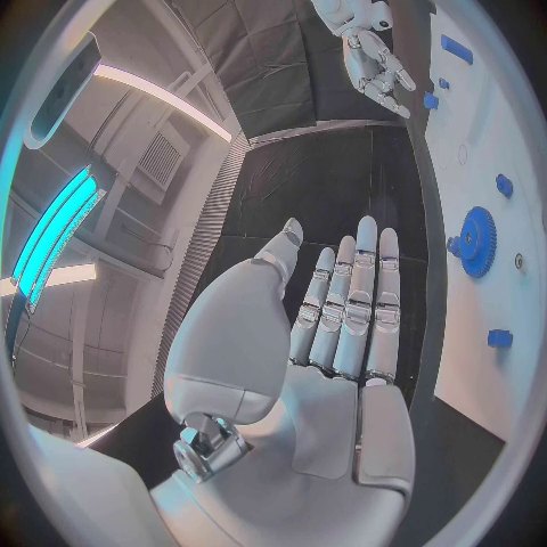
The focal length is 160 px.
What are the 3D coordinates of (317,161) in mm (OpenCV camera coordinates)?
(226, -494, 735)

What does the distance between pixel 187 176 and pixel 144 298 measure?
120.8 centimetres

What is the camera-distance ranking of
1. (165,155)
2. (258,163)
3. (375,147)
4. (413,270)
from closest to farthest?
(413,270)
(375,147)
(258,163)
(165,155)

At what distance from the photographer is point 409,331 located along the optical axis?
411 mm

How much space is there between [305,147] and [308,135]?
0.106 meters

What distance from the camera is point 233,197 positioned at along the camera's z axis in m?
0.963

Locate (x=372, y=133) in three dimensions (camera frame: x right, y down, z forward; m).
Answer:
(0.551, -0.646, 0.637)

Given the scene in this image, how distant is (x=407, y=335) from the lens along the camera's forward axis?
1.351 ft

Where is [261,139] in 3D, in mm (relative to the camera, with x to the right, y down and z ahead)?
(-110, -825, 1004)

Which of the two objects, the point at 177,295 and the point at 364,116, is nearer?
the point at 364,116

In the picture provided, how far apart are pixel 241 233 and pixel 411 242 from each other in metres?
0.832

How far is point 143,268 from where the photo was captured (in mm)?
1326

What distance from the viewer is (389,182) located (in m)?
0.542

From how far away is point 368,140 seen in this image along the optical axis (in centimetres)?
63.6

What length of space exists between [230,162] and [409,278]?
1.335m

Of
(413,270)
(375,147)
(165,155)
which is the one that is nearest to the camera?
(413,270)

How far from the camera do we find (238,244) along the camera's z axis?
833 mm

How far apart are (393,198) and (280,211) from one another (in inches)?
21.28

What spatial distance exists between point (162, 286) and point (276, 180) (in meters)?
1.292

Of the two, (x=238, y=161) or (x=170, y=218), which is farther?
(x=170, y=218)

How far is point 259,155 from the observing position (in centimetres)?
95.5

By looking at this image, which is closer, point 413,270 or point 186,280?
point 413,270

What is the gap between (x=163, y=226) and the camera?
143.4cm
